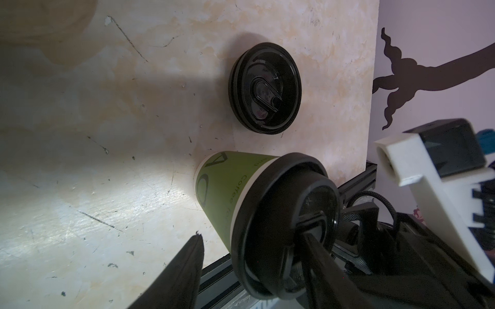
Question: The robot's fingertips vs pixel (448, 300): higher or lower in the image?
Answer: The robot's fingertips are higher in the image.

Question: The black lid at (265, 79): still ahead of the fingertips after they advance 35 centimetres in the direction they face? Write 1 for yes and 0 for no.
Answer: 0

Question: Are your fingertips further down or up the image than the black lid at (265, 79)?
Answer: The fingertips are further down in the image.

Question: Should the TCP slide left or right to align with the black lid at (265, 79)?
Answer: Right, judging by the image.

